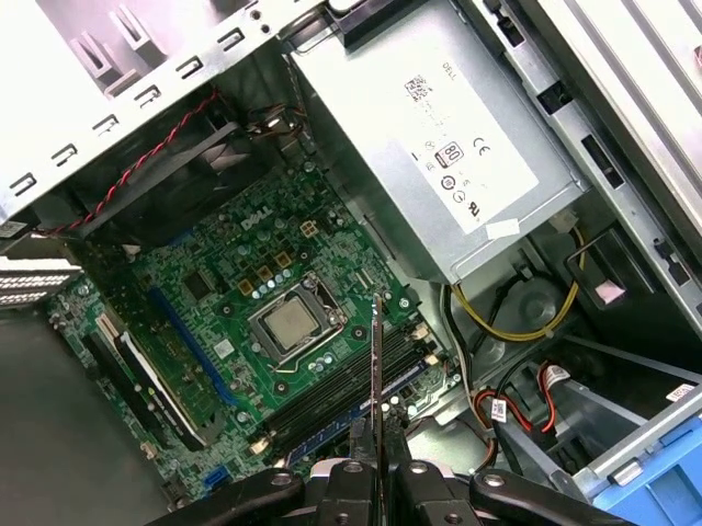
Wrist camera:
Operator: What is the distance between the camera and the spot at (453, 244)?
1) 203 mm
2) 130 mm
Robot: 1)
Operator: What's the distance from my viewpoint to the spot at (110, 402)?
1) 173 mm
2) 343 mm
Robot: 2)
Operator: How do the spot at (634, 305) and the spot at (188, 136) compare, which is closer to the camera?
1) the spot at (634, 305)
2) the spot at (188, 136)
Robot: 2)
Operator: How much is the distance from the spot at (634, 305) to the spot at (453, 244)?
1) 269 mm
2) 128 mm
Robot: 2)
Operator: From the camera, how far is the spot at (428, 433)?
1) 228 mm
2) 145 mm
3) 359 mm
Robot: 3)
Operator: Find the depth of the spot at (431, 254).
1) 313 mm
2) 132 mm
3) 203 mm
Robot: 3)
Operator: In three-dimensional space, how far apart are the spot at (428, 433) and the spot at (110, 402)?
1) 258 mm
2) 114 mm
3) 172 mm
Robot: 1)
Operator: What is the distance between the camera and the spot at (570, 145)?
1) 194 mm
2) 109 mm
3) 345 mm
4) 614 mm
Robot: 1)
